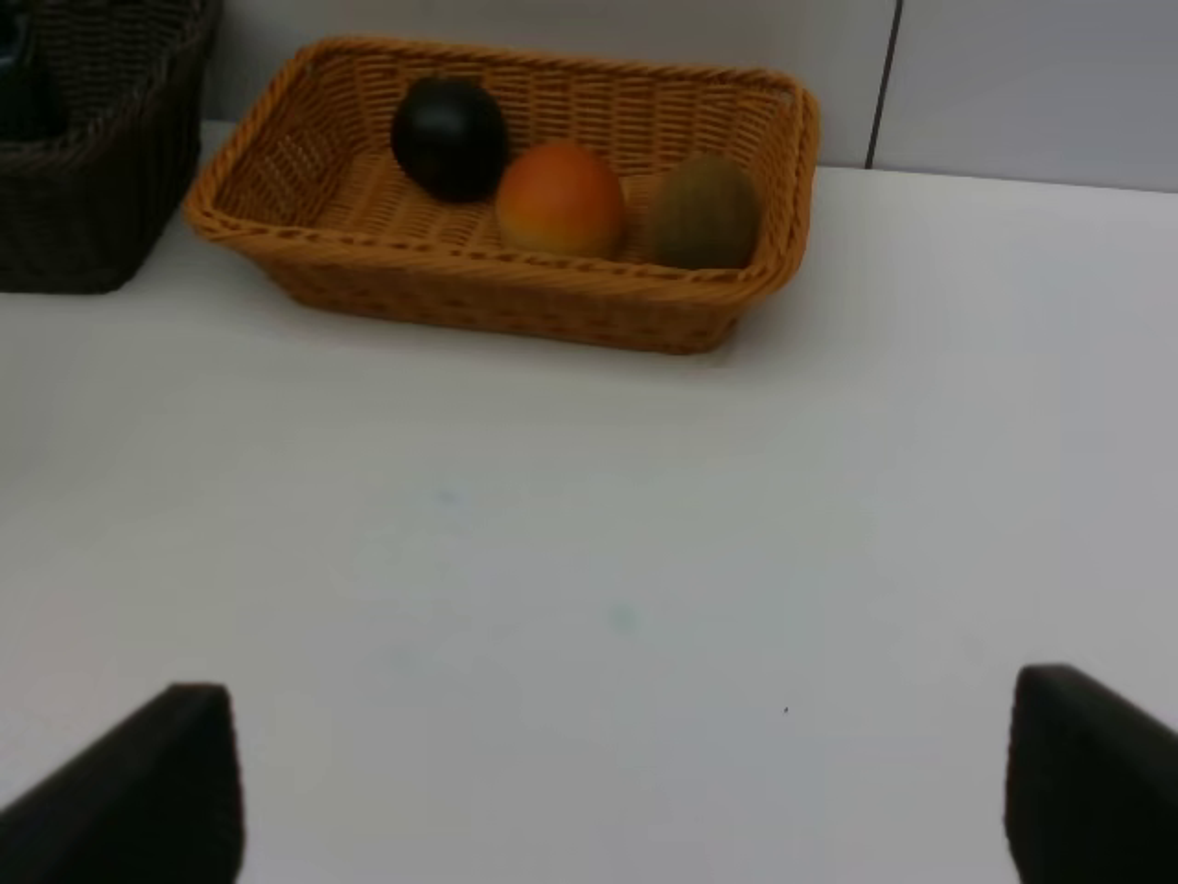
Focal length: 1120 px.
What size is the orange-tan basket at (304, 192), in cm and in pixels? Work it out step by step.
True size ~ 29.5 cm
Edge pixels: (206, 168), (809, 219)
Apparent size = sqrt((809 - 206)**2 + (219 - 168)**2) = 605 px
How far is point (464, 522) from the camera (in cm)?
48.2
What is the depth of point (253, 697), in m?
0.424
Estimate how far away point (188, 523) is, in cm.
48.3
